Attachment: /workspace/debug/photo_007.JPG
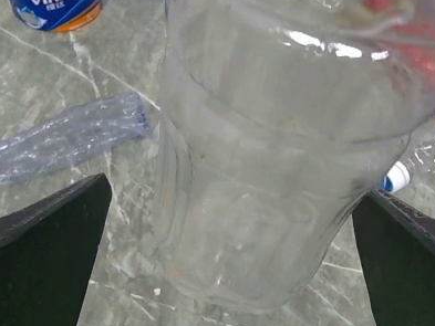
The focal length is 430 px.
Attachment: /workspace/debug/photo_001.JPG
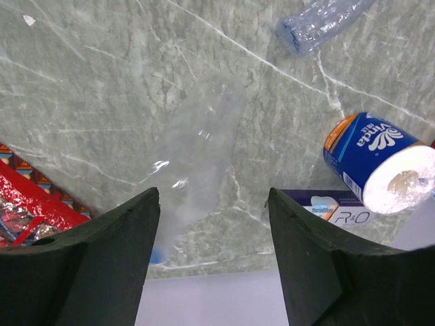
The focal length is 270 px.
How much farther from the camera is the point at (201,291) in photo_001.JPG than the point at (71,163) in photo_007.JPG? 12.2 cm
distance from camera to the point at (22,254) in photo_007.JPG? about 10.0 cm
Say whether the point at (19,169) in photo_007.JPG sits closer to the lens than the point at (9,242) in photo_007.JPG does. no
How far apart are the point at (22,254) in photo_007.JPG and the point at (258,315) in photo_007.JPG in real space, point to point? about 31.0 cm
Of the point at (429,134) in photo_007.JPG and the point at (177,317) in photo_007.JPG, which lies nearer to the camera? the point at (177,317) in photo_007.JPG
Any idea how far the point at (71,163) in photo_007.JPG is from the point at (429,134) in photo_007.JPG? about 39.1 cm
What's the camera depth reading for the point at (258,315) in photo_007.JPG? about 37.9 cm
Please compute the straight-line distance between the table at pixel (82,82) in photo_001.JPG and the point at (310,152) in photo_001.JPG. about 31.7 cm
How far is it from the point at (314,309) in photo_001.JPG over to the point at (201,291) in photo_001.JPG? about 52.4 cm
